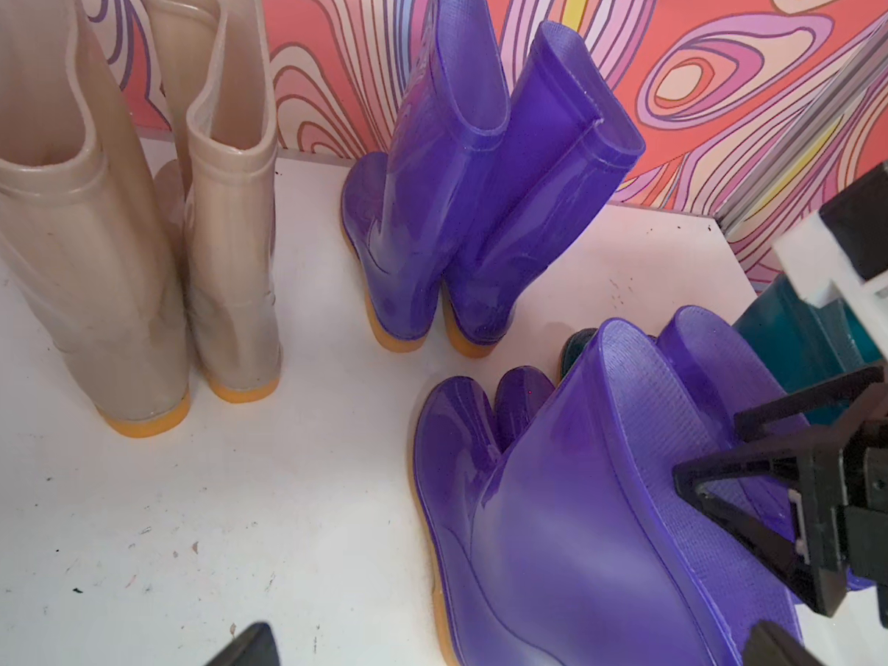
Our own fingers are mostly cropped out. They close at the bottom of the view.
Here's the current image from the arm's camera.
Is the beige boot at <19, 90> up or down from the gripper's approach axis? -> up
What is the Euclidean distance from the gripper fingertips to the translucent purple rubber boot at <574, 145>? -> 33.4 cm
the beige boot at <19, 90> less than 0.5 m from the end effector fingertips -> yes
